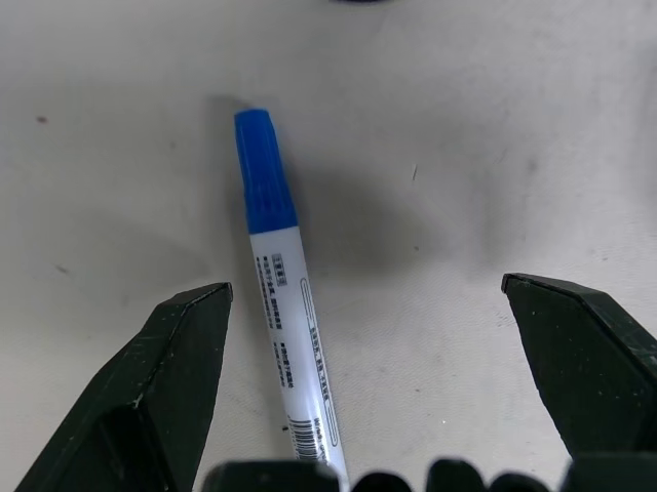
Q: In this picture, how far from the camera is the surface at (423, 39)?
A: approx. 110 millimeters
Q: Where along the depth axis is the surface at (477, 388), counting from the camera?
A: approx. 124 millimeters
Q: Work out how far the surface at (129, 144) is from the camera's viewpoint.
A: approx. 109 millimeters
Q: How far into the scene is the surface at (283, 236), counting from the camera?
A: approx. 106 millimeters
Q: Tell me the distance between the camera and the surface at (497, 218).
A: approx. 117 millimeters
